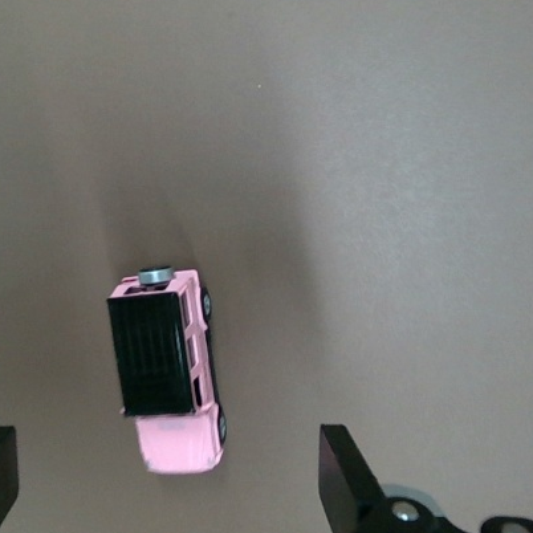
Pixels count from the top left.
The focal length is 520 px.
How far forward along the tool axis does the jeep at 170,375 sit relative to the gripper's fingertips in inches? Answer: 4.8 inches
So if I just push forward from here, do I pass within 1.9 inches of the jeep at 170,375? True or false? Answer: true
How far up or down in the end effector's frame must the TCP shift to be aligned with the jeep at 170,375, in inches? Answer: down by 0.9 inches
